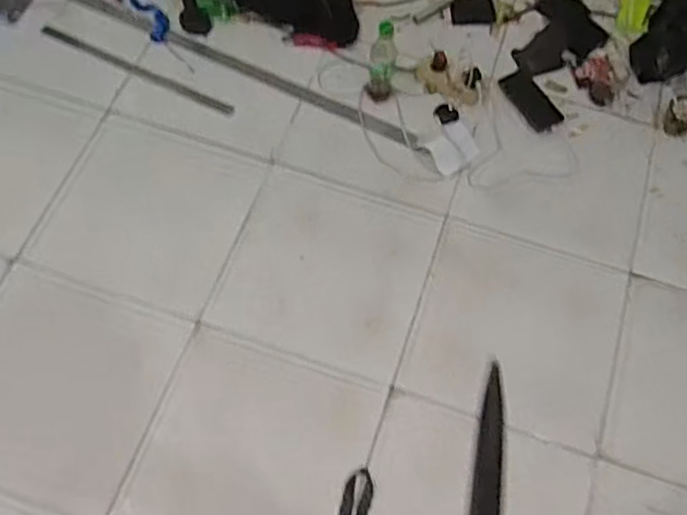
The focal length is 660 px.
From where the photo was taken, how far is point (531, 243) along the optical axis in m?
1.37

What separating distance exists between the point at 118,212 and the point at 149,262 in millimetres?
138

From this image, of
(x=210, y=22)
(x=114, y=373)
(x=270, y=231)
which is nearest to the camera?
(x=114, y=373)

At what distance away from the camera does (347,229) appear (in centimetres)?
137.4

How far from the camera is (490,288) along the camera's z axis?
133.5 centimetres

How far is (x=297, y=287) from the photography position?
1.33 meters

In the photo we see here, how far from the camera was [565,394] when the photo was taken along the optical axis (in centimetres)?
124.6

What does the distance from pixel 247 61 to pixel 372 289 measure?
644 millimetres

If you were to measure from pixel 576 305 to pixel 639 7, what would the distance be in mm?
802

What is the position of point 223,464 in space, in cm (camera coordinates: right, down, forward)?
(-21.2, 36.9, 116.5)

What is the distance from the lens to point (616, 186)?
1.43 meters

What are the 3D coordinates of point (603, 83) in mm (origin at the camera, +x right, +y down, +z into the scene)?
(596, -398, 1517)

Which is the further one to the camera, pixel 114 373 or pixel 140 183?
pixel 140 183

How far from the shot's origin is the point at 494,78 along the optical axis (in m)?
1.55

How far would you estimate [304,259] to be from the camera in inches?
53.16

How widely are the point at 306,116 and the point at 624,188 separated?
2.350ft

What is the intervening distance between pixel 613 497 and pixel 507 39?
1.05 meters

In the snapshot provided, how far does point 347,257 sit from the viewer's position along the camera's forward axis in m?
1.35

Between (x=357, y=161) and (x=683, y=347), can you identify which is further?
(x=357, y=161)

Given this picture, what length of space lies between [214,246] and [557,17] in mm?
988

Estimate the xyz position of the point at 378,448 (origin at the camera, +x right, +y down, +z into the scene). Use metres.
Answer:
(0.064, 0.351, 1.203)

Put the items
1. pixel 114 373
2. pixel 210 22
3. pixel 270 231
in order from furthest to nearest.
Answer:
pixel 210 22
pixel 270 231
pixel 114 373
